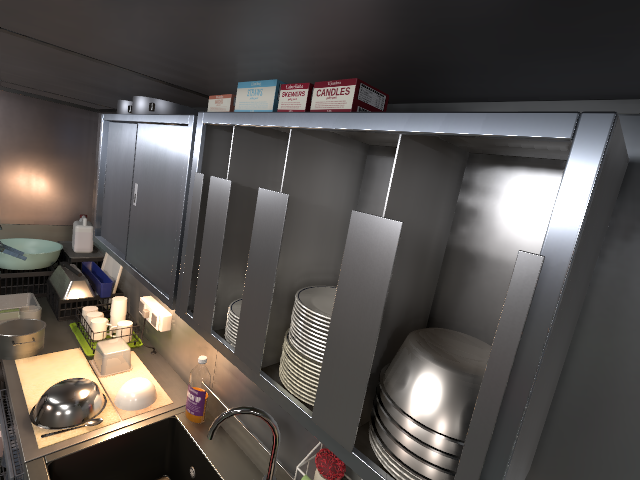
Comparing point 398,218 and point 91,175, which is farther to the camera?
point 91,175

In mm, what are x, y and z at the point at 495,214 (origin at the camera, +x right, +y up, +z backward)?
(356, 52, -710)

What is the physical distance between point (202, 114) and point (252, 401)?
1.003 meters

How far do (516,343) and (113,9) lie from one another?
0.802m

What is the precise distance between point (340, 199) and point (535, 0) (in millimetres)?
577

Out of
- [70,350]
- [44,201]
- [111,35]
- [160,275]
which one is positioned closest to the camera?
[111,35]

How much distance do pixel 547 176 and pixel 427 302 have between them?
0.342 meters

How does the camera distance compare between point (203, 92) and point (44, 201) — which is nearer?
point (203, 92)

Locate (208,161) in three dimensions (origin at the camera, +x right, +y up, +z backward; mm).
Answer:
(-323, 228, -1014)

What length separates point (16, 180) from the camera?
2380 millimetres

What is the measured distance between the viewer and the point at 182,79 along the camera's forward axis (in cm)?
104.6

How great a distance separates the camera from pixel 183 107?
1.337 metres

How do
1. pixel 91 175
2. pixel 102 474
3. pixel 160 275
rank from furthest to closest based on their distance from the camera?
pixel 91 175, pixel 102 474, pixel 160 275

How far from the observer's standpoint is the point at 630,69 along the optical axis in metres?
0.472

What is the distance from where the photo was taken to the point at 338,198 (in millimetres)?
887

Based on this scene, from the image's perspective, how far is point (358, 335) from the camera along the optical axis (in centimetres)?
58.4

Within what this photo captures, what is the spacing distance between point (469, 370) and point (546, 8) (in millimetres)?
478

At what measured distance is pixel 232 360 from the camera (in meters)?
0.849

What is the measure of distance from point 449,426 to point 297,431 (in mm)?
741

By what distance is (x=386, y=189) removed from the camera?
34.91 inches

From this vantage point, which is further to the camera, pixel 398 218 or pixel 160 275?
pixel 160 275

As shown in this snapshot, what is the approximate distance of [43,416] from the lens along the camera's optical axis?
1.261 m

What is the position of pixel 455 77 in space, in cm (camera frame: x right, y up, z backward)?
(24.0, 28.8, -62.0)
